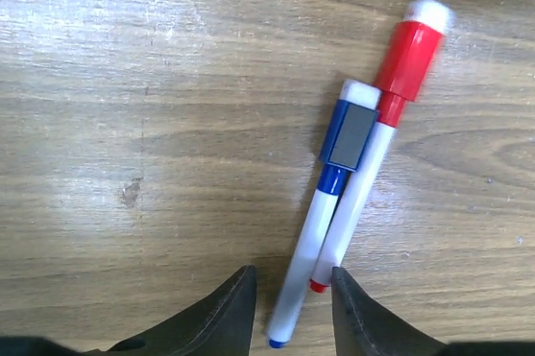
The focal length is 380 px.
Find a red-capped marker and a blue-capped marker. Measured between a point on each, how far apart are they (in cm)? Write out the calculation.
Red-capped marker: pixel (416, 38), depth ≈ 12.4 cm
Blue-capped marker: pixel (354, 115), depth ≈ 12.9 cm
Gap across the image ≈ 3.1 cm
Depth gap = 12.9 - 12.4 = 0.5 cm
Distance = sqrt(gap across the image^2 + depth gap^2) = sqrt(3.1^2 + 0.5^2) = 3.1 cm
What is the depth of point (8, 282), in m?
0.135
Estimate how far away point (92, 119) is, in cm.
12.2
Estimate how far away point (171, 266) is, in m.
0.146
